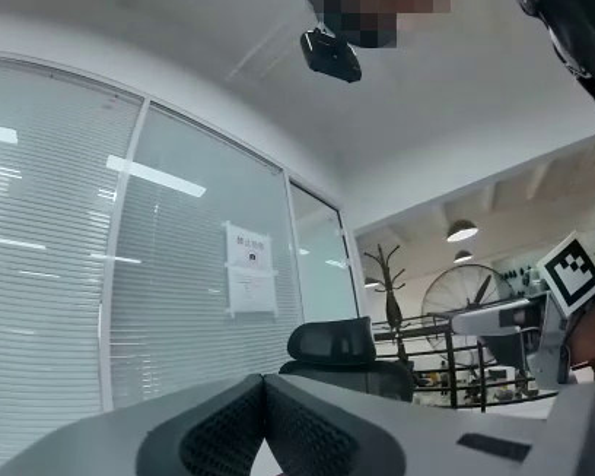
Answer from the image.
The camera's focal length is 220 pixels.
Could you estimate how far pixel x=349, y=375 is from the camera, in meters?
0.643 meters.

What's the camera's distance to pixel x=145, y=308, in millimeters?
651 millimeters.

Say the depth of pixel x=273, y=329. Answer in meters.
1.099 meters.

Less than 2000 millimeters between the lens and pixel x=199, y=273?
Yes.

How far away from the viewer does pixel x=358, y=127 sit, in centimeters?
270.0 centimeters.

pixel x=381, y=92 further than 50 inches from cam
Yes.

